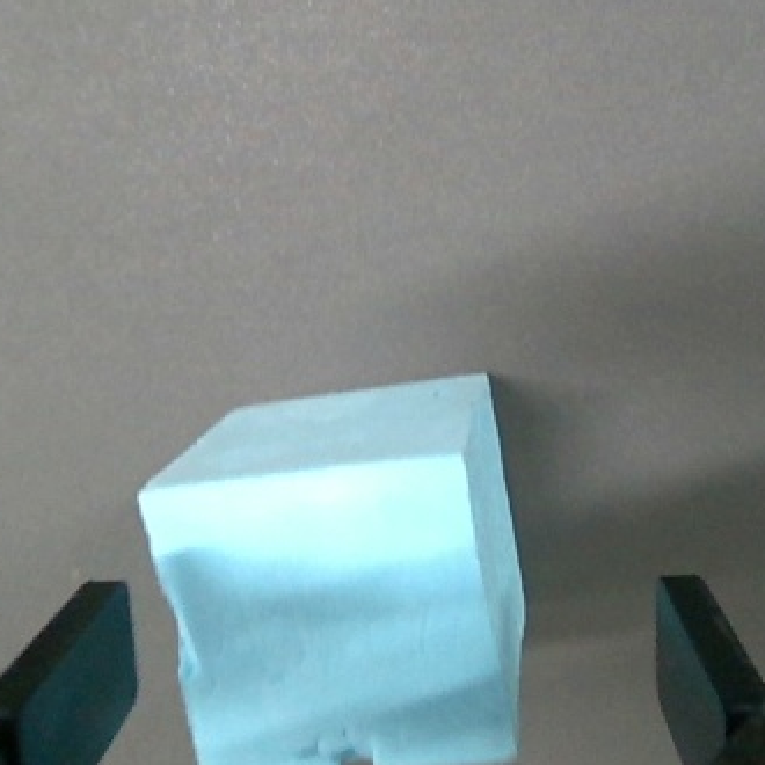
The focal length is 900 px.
- To have my jaws aim straight at the blue block near <344, 599>, which way in my camera view: up or down? Reply in plain English.
- To point right at the blue block near <344, 599>, the image-frame shift for the gripper is up.
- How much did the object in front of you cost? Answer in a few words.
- Can't tell from the photo.
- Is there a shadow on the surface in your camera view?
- Yes, there is a shadow on the surface.
- L/R offset to the blue block near <344, 599> from the tips? Reply in plain English.
- The arm's lateral step to align the jaws with the blue block near <344, 599> is 0.8 cm to the left.
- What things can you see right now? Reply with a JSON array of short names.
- ["light blue block", "left gripper finger", "right gripper finger", "grey-brown surface"]
